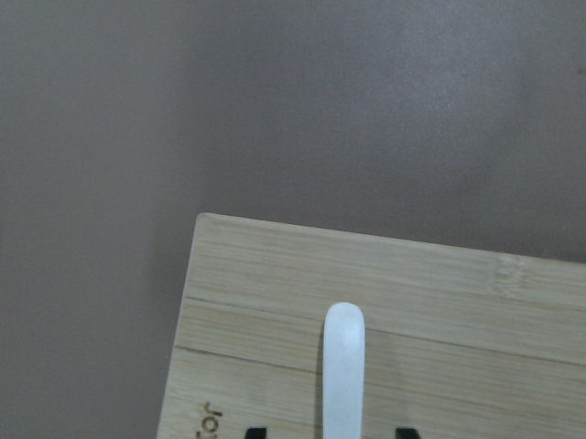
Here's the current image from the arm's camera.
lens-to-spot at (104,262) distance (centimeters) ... 22.4
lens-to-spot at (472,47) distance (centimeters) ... 21.6
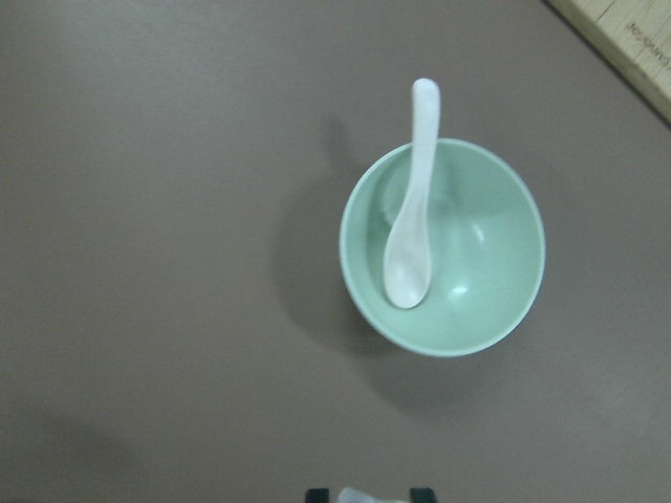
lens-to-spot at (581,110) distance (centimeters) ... 40.1
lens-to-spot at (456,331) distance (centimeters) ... 31.6
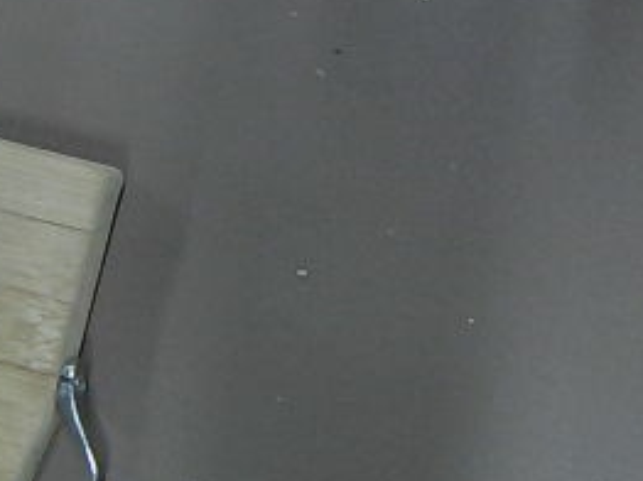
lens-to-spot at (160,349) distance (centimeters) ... 37.7
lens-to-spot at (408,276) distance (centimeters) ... 36.3
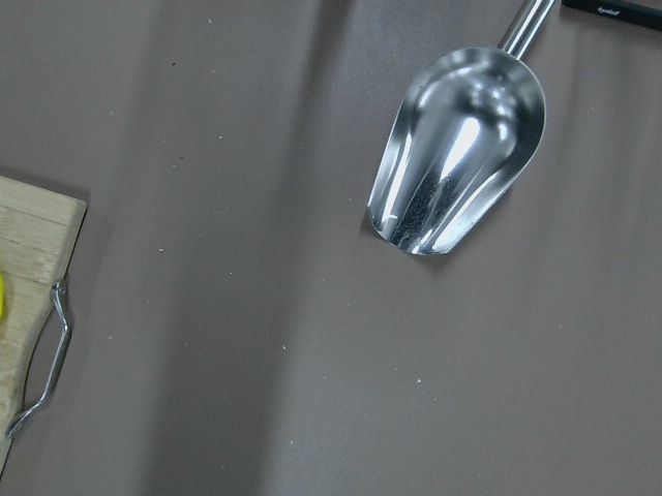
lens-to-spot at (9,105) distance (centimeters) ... 36.7
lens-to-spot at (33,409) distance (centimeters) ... 34.7
